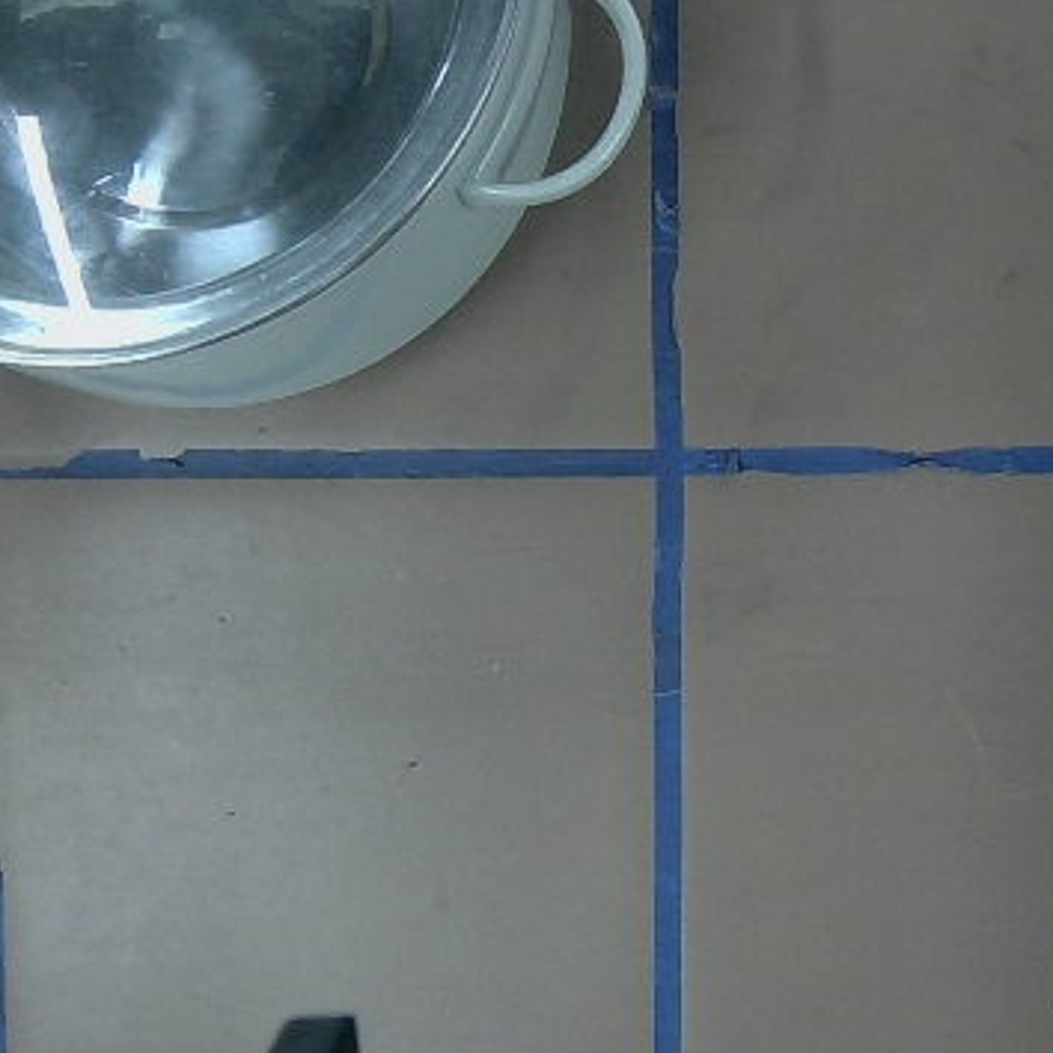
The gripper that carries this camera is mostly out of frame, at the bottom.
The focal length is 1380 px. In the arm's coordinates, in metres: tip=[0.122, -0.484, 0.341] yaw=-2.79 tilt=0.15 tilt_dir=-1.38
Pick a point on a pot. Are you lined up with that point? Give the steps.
Pot: pixel (456, 272)
Where the gripper would land: (686, 726)
Error right in the picture ≈ -0.071 m
Error up in the picture ≈ 0.153 m
Picture right, in the arm's axes = (cos(yaw), sin(yaw)) = (cos(-2.79), sin(-2.79)) = (-0.939, -0.344)
Picture up, in the arm's axes = (-sin(yaw), cos(yaw)) = (0.344, -0.939)
Move = error right · picture right + error up · picture up = -0.071 · (-0.939, -0.344) + 0.153 · (0.344, -0.939) = (0.119, -0.119) m
Goal = tip + move = (0.122, -0.484) + (0.119, -0.119) = (0.241, -0.603) m
Distance to move = √(0.119² + (-0.119)²) = 0.168 m
Lined up (within 0.02 m)? 0.168 ≥ 0.02, so no
